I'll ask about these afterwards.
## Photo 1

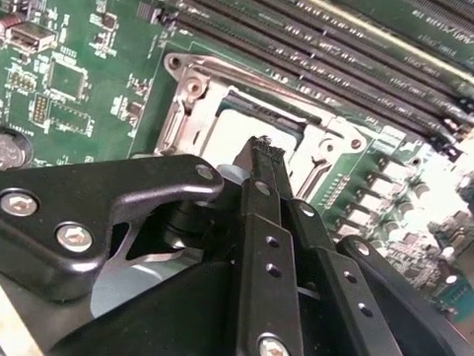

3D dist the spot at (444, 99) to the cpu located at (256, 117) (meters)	0.083
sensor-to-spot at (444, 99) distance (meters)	0.173
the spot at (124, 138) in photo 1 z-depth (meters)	0.198
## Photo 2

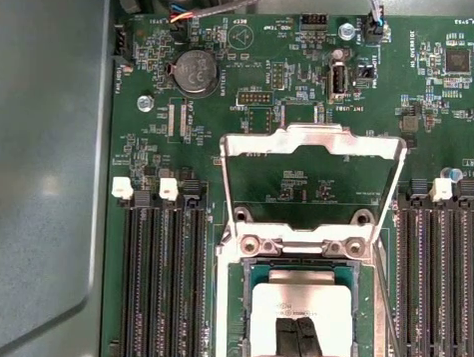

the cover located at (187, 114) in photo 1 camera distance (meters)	0.184
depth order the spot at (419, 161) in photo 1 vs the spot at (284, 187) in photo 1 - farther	spot at (419, 161) in photo 1
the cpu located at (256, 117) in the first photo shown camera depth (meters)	0.181
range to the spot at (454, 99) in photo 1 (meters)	0.173
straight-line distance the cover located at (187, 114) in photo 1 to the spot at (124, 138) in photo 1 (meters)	0.038
